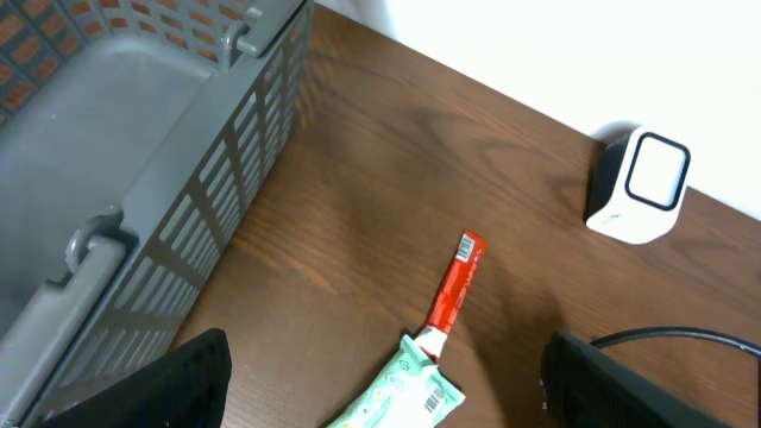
Q1. Relative to the gripper, how far over to the left or right is the pale green pouch (millimeters)? Use signs: + is left.
A1. -27

Q2. With respect to the gripper, is the grey slatted basket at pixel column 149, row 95 located on the left or on the right?
A2. left

Q3. Estimate how much forward motion is left before the fingertips draw even with the pale green pouch. Use millimeters.
A3. 183

Q4. How much further along its pointing direction must the tool tip go to reach the level of the grey slatted basket (millimeters)?
A4. 363

